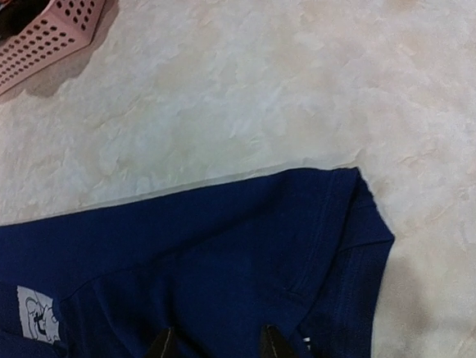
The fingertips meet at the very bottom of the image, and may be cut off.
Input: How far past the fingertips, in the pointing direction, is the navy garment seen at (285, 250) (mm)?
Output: It's 71 millimetres.
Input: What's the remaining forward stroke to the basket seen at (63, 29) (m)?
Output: 0.245 metres more.
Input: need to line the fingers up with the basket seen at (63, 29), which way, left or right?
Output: Pretty sure it's left.
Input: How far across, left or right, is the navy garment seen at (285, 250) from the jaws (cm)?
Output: From here, 4.1 centimetres to the right.
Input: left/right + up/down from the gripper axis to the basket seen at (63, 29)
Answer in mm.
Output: It's 175 millimetres to the left and 157 millimetres up in the gripper's frame.
